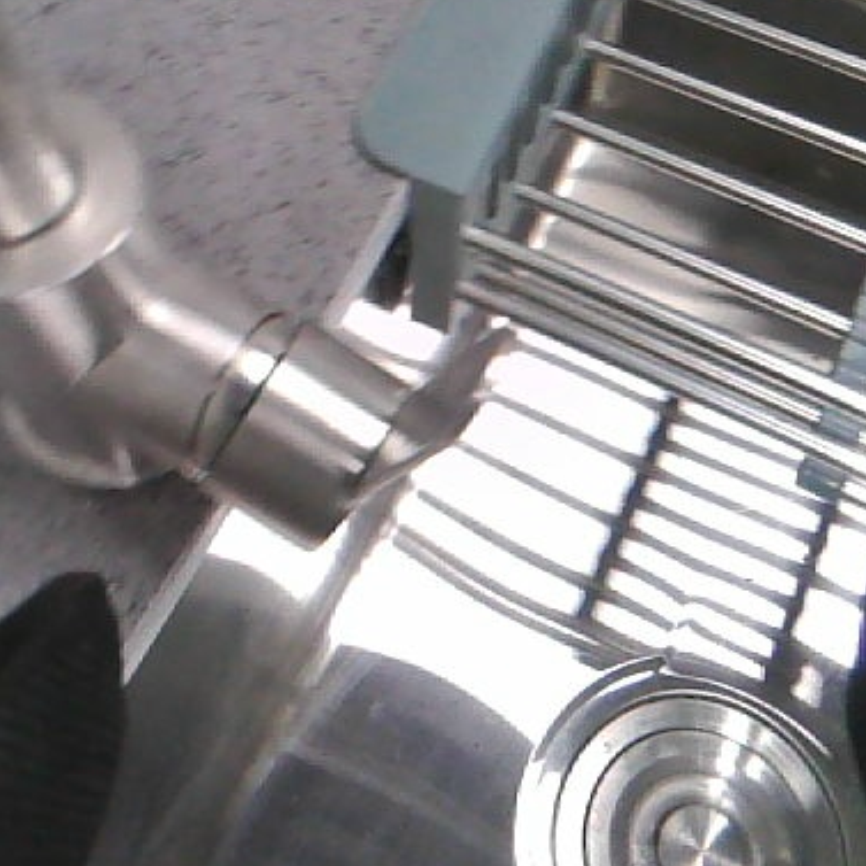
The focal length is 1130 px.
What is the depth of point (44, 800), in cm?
9.6
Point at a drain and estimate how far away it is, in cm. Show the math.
Pixel: (674, 800)
Endpoints: (522, 791), (830, 791)
Size in the image = 830 - 522 = 308 px
Physical size ≈ 11.6 cm
Depth = focal length · physical size / size in the image = 1130 · 11.6 / 308 = 42.6 cm
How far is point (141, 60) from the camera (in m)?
0.32
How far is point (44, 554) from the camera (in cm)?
26.1
